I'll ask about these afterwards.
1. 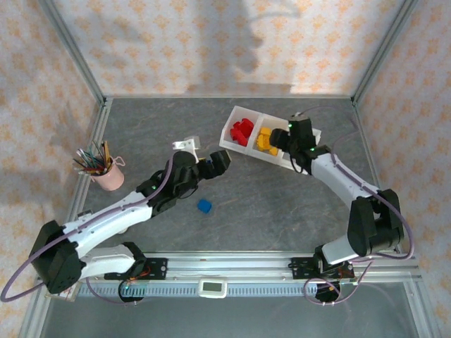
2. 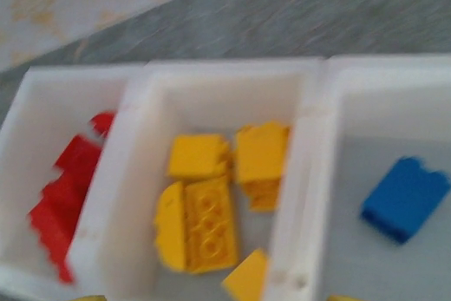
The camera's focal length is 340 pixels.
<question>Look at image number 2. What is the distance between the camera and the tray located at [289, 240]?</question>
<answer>Estimated at 162 mm.</answer>
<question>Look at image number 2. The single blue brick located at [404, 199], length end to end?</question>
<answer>close to 46 mm</answer>
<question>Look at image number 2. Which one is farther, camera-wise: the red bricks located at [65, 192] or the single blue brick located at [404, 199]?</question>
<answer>The red bricks is farther.</answer>
